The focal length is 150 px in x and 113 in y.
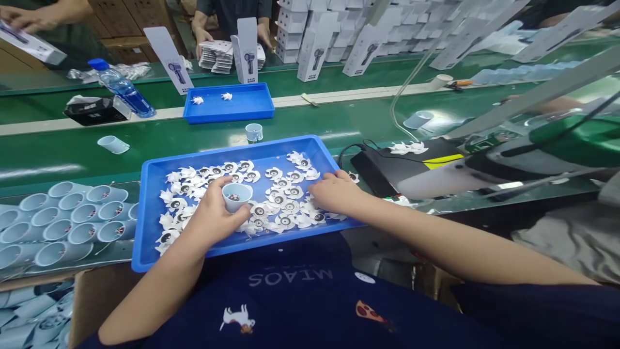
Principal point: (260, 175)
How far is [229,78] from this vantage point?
967 millimetres

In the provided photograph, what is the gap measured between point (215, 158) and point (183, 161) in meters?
0.088

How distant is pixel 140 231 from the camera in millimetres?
290

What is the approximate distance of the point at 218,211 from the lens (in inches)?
8.57

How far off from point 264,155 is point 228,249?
0.312 m

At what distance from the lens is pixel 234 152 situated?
0.425m

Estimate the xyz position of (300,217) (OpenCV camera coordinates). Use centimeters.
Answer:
(9.1, 12.7, 34.6)

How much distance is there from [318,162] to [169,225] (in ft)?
1.364

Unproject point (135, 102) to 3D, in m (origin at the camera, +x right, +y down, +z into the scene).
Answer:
(-0.425, -0.332, 0.520)

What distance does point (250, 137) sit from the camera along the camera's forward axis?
0.494 meters

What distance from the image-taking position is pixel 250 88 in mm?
645

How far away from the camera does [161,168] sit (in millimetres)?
412

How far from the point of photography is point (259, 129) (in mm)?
476

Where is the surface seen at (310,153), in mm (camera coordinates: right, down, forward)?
(141, -81, 431)

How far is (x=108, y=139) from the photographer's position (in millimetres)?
463

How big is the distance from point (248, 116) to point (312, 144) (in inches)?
11.56
